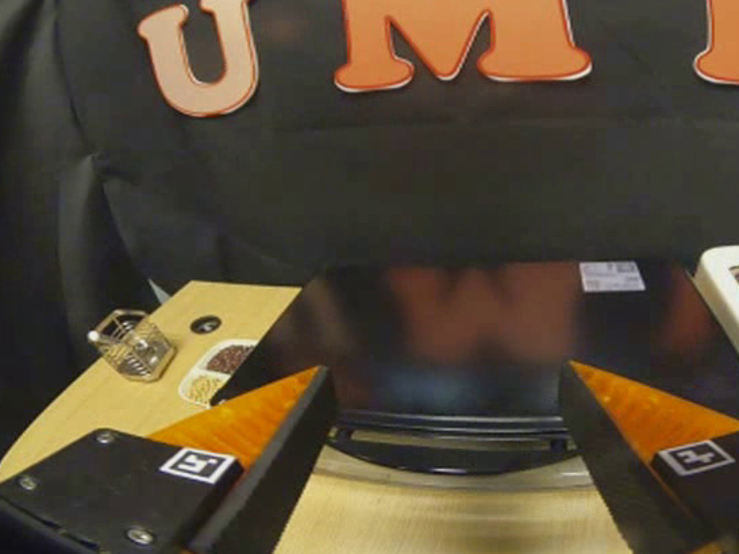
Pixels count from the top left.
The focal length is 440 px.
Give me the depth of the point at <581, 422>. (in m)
0.133 m.
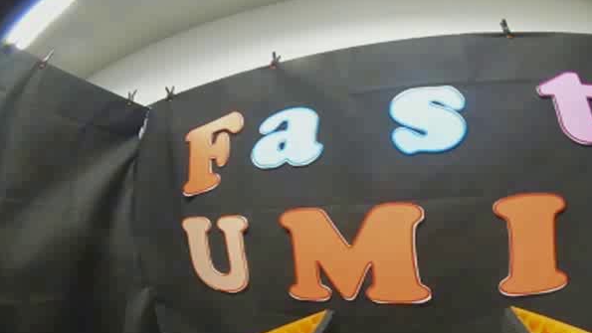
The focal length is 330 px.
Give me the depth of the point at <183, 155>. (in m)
1.153 m.
